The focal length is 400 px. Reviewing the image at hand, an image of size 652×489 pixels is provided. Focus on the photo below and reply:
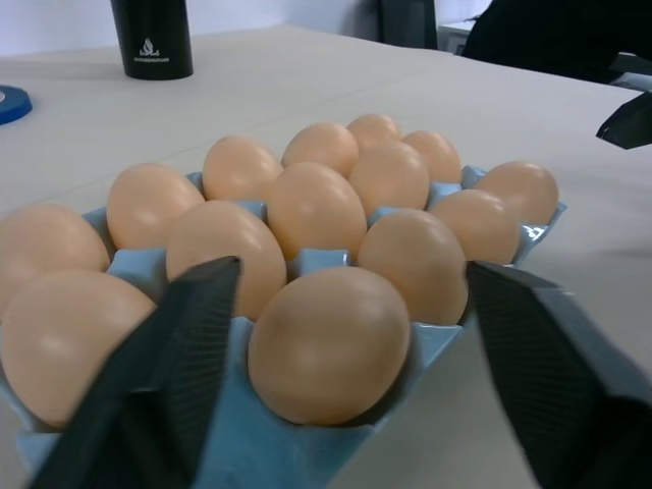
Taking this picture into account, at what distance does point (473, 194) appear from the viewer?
0.19 metres

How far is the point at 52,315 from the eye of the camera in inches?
4.20

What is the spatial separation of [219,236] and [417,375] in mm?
79

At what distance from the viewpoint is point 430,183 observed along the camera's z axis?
0.21m

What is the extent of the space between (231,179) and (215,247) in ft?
0.21

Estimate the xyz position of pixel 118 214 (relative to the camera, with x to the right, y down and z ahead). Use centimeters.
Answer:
(-8.5, -1.3, 16.3)

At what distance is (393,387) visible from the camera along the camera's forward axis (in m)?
0.11

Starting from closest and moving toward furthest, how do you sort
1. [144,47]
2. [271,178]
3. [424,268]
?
1. [424,268]
2. [271,178]
3. [144,47]

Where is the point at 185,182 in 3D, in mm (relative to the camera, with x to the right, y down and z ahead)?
(-62, -28, 179)

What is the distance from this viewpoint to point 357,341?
0.10 meters

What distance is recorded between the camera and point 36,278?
4.79 inches

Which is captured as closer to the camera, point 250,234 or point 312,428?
point 312,428

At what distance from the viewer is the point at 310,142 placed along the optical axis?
0.22 meters

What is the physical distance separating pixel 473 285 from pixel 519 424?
0.115 feet

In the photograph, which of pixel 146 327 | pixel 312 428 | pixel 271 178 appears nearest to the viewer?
pixel 146 327

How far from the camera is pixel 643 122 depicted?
0.618ft

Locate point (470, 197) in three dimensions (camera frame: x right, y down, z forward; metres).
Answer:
(0.066, -0.022, 0.183)

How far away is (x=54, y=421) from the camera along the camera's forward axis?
10.4 cm

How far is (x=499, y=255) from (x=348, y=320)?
9.6 cm

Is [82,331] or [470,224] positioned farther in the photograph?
[470,224]

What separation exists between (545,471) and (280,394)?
59 millimetres

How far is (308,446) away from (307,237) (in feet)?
0.27

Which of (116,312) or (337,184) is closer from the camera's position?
(116,312)
